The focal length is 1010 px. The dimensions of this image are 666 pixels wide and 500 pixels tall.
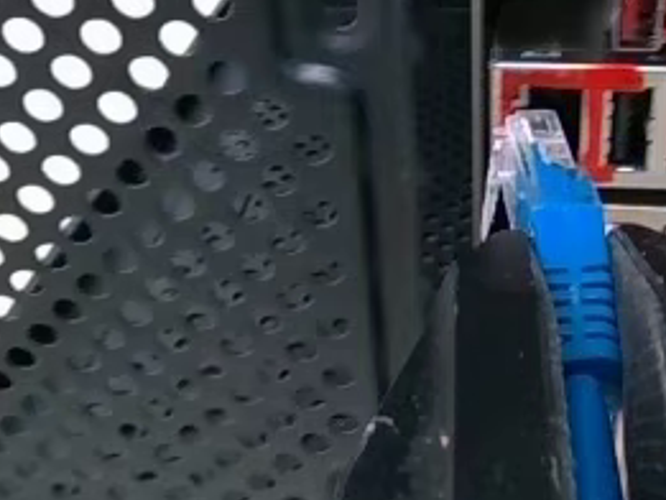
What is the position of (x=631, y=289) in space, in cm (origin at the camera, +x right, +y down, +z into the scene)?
(2.5, 0.3, 8.1)

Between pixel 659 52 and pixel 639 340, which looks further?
pixel 659 52

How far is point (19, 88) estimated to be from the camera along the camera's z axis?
0.461ft

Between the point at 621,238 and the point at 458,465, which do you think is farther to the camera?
the point at 621,238

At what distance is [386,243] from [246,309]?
0.025m

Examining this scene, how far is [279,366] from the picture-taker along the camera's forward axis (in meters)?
0.165

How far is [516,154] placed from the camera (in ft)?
0.405

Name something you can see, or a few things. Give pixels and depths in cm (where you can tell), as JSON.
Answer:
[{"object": "port", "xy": [549, 103], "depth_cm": 13.4}, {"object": "blue ethernet cable", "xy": [577, 325]}]

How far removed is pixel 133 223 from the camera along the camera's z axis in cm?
15.2

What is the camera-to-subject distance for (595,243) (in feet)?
0.312

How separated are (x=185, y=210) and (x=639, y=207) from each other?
6.5 centimetres

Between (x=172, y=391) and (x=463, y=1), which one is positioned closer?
(x=463, y=1)

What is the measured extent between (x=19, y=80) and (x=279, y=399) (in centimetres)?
6.5

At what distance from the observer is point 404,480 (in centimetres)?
6.6

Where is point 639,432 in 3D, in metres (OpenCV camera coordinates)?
(0.023, 0.014, 0.074)

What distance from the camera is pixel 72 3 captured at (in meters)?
0.132

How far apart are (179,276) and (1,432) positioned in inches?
1.95

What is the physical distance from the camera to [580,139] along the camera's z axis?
0.136 m
